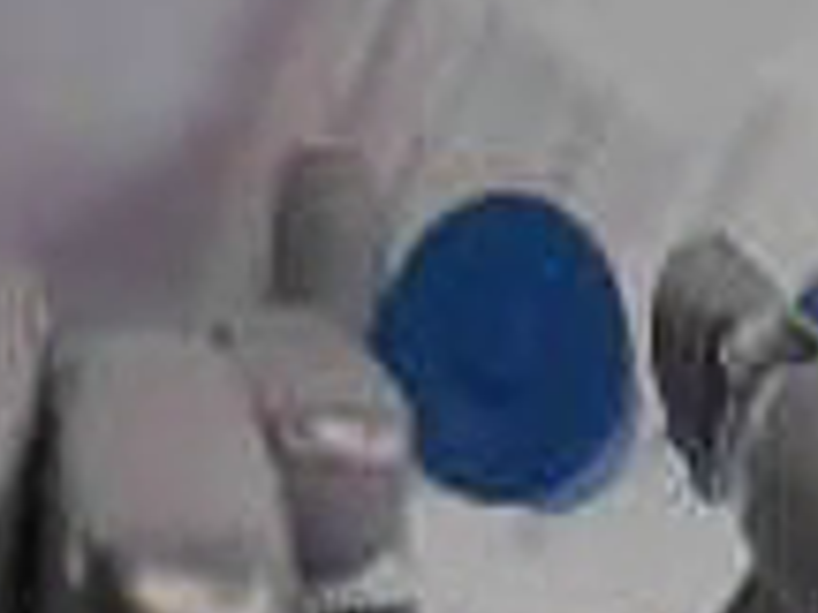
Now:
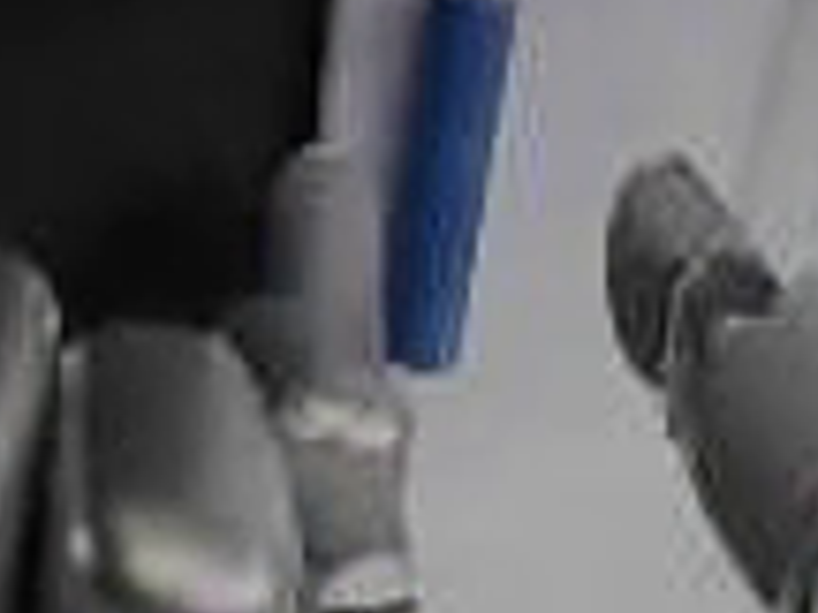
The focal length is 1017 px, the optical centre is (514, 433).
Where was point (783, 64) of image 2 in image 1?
[282, 68]
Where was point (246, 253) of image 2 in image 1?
out of view
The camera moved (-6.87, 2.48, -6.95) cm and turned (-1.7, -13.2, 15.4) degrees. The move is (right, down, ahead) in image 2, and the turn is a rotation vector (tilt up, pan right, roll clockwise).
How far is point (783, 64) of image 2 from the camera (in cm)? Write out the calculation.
In image 1: (282, 68)
Lens distortion: too large to triangulate
Estimated depth ≈ 20.8 cm
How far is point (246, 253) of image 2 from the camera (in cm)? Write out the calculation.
In image 1: out of view, so can't triangulate
Estimated depth ≈ 15.4 cm
